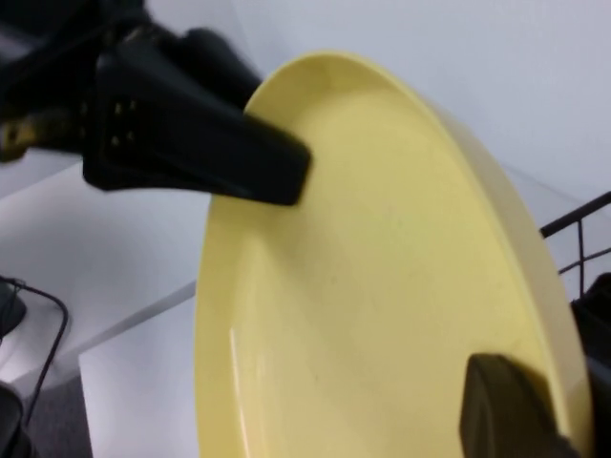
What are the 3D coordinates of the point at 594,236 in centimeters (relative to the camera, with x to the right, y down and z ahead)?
(28.8, 0.0, 56.2)

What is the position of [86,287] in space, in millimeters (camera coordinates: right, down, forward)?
(-279, 69, 764)

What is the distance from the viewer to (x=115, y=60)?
18.1 centimetres

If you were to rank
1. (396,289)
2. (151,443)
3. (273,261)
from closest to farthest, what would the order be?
1. (396,289)
2. (273,261)
3. (151,443)

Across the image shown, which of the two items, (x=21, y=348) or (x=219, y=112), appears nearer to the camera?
(x=219, y=112)

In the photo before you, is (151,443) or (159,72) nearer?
(159,72)

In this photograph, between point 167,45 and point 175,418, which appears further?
point 175,418

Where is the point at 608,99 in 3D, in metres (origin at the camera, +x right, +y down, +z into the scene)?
(0.316, -0.138, 0.587)

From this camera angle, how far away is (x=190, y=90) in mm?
186

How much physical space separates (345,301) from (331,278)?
11mm

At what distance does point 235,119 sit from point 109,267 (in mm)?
645

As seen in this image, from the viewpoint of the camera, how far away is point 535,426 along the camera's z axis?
0.09 meters

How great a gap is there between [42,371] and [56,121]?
572 millimetres

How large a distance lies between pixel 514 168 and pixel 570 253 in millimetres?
145

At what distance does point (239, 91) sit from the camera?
19.1cm

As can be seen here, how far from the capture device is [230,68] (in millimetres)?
191

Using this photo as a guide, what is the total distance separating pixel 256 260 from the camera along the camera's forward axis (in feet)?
0.79

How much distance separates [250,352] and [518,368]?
0.15 metres

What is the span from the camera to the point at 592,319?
0.49 m

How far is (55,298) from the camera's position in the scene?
76.3 cm

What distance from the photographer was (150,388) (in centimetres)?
61.7

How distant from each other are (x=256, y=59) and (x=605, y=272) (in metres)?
0.75

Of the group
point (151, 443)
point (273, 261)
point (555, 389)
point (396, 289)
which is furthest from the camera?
point (151, 443)
